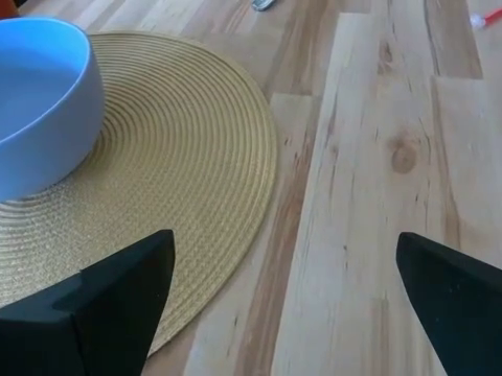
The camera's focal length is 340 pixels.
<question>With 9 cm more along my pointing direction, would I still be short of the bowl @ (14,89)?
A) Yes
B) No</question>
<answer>A</answer>
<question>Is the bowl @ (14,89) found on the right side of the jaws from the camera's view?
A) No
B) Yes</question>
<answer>A</answer>
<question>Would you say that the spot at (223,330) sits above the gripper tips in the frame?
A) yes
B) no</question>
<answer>B</answer>
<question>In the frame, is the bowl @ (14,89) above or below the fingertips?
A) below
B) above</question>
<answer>B</answer>
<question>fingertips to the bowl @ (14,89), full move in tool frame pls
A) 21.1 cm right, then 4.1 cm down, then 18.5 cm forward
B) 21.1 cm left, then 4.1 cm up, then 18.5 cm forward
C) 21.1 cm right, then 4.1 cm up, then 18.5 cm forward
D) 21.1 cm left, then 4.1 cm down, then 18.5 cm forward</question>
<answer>B</answer>
